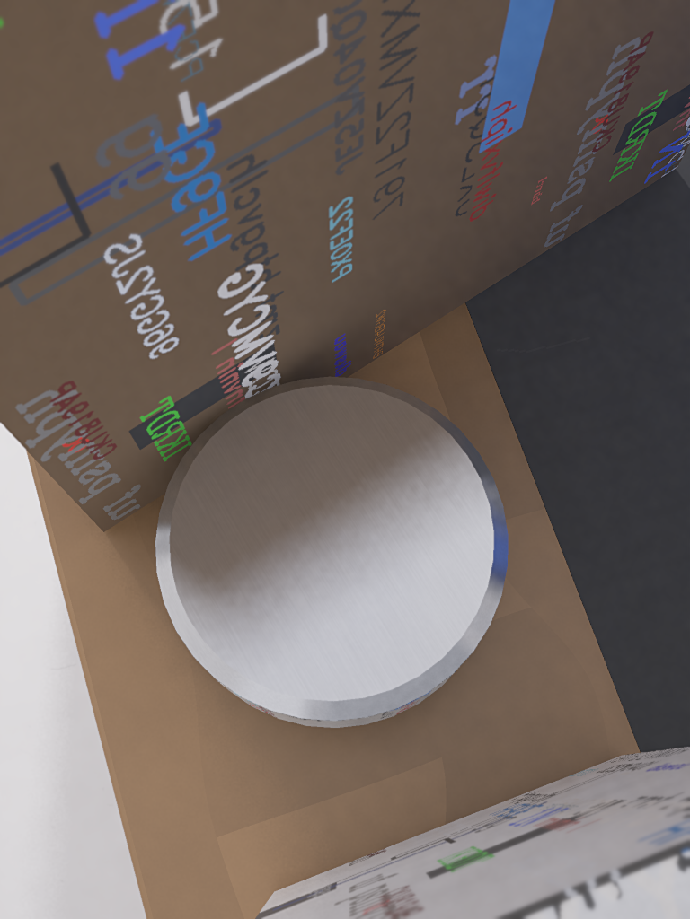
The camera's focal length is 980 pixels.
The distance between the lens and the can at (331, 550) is 9 in.
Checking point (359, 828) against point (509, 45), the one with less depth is point (509, 45).
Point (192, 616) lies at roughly 9 in from the camera.
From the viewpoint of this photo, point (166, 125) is 6 in away.
